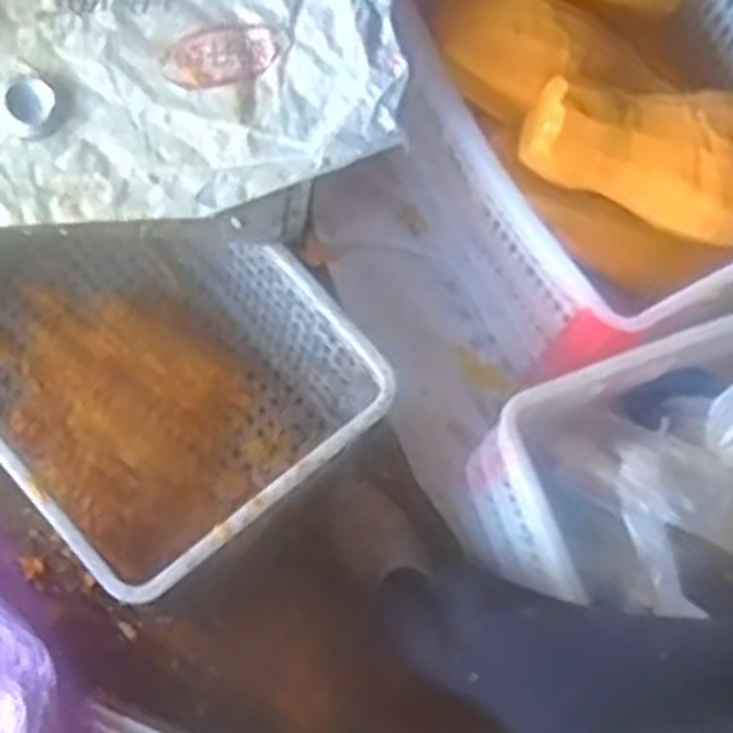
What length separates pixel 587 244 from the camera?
1.305 meters

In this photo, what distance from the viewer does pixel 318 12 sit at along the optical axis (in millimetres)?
1109

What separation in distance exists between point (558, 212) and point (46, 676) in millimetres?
748

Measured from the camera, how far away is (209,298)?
133.7 centimetres

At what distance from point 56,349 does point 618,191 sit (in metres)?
0.634

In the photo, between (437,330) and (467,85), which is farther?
(437,330)

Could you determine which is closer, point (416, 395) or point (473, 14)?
point (473, 14)

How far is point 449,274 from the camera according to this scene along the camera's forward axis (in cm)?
143.2

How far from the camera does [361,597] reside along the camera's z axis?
1280 mm

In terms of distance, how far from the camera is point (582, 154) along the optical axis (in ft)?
3.826

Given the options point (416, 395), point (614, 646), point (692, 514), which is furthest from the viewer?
point (416, 395)

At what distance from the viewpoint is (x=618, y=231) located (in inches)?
50.81

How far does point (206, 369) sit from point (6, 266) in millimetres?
275

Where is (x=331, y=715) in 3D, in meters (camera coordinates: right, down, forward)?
(-0.040, 0.411, 1.266)

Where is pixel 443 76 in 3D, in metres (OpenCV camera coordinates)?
(0.076, -0.302, 1.226)

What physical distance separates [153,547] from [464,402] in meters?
0.446

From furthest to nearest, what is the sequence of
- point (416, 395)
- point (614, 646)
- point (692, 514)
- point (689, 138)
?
1. point (416, 395)
2. point (689, 138)
3. point (692, 514)
4. point (614, 646)

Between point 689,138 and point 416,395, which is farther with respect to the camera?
point 416,395

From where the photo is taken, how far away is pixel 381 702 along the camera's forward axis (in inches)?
50.34

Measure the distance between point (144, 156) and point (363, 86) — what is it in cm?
21.9

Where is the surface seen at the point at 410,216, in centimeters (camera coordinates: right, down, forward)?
(5.0, -18.6, 144.1)

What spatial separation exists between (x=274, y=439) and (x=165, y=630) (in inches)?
10.16

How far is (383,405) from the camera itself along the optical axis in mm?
1093
